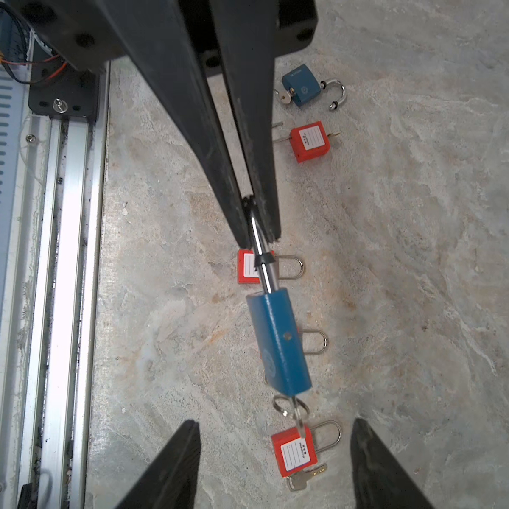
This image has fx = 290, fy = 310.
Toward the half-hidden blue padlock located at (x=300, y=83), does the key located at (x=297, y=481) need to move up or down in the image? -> up
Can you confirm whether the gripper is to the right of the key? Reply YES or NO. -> NO
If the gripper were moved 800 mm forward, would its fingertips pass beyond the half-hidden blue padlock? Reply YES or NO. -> YES
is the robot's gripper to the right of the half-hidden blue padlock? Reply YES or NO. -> NO
